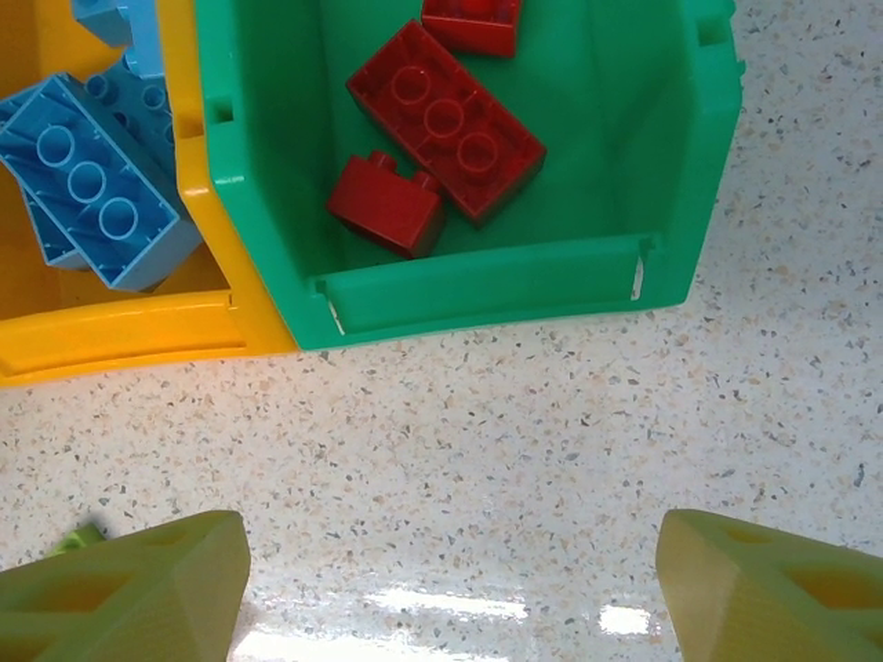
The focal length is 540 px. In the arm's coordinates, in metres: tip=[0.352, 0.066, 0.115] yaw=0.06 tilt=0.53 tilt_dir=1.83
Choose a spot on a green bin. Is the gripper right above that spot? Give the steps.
Green bin: pixel (607, 297)
Going straight down, the gripper lands at: (483, 447)
Error right in the image ≈ 0.039 m
Error up in the image ≈ 0.050 m
Image right, in the arm's axes = (cos(yaw), sin(yaw)) = (cos(0.06), sin(0.06)) = (0.998, 0.060)
Image up, in the arm's axes = (-sin(yaw), cos(yaw)) = (-0.060, 0.998)
Move = error right * image right + error up * image up = 0.039 * (0.998, 0.060) + 0.050 * (-0.060, 0.998) = (0.036, 0.052) m
New position = tip + move = (0.352, 0.066) + (0.036, 0.052) = (0.388, 0.118) m
Distance to move = sqrt(0.036^2 + 0.052^2) = 0.063 m
Lined up (within 0.02 m)? 0.063 >= 0.02, so no
